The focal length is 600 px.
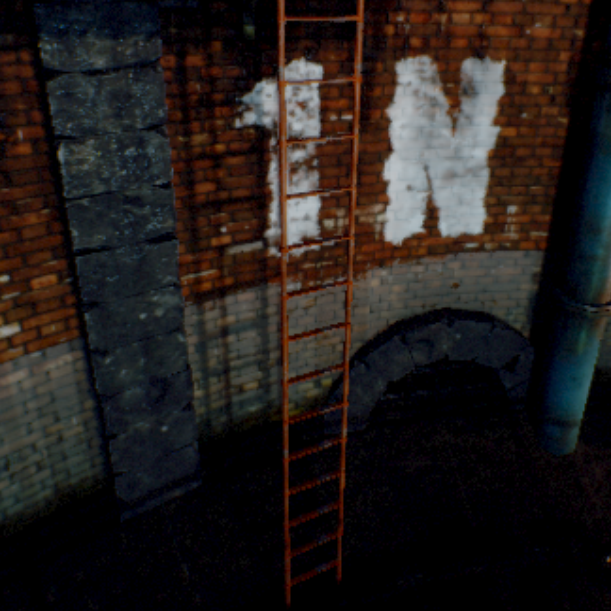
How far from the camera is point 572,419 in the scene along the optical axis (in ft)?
19.1

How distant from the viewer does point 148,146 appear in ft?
12.8

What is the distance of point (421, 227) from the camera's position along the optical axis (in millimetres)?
5227

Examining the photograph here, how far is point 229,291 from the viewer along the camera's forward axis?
5.00m

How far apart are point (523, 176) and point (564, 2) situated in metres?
1.48

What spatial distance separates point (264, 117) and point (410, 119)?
1.20 meters

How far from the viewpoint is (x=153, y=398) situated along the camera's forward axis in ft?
16.2

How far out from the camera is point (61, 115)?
11.7 ft

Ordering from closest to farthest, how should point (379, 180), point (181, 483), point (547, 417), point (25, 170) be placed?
point (25, 170)
point (379, 180)
point (181, 483)
point (547, 417)

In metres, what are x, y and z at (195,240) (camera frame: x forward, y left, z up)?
(4.64, 0.81, 0.52)

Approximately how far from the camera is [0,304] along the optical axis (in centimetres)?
415

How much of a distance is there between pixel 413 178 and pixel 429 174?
5.4 inches

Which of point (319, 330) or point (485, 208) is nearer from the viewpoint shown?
point (319, 330)

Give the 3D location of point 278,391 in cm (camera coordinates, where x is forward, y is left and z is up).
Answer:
(575, 21, -73)

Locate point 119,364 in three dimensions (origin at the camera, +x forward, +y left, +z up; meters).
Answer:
(4.63, 1.30, -0.38)

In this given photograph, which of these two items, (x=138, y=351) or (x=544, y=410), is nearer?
(x=138, y=351)

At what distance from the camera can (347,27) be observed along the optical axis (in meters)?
4.16

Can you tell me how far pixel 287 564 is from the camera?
486 centimetres

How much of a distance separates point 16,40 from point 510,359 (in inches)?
192

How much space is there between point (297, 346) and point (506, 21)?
327cm

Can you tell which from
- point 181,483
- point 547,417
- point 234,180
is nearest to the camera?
point 234,180

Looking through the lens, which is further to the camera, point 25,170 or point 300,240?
point 300,240

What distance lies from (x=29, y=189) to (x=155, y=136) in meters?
0.82
